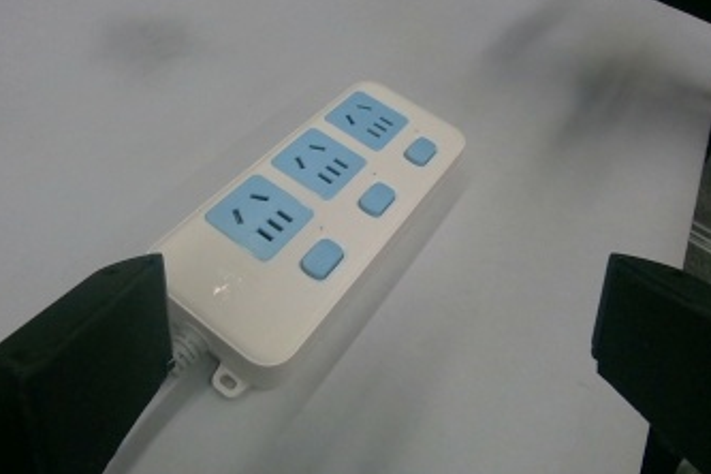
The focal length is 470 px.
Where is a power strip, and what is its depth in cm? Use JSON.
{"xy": [272, 253], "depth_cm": 18.7}
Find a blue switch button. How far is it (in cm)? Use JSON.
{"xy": [321, 259], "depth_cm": 18.8}
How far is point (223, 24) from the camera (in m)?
0.318
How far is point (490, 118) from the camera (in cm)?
30.6
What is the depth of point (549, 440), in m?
0.191
